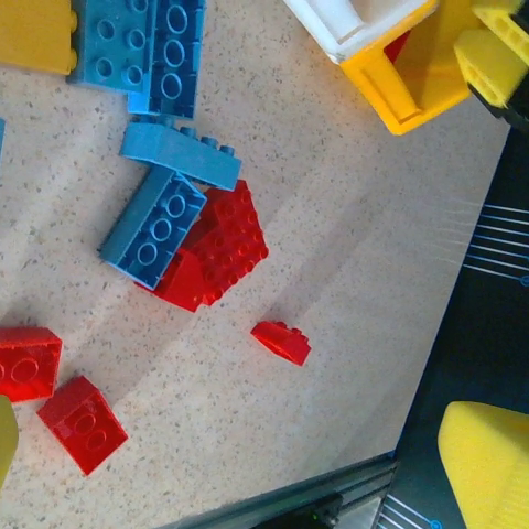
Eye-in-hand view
Q1. The small yellow plastic brick at <25, 33> is where the blue brick at <150, 230> has to end up. Which way does it move, left or right?
A1. Left

Q2. To reach the blue brick at <150, 230>, which vertical direction in the picture must the small yellow plastic brick at <25, 33> travel?
A2. Down

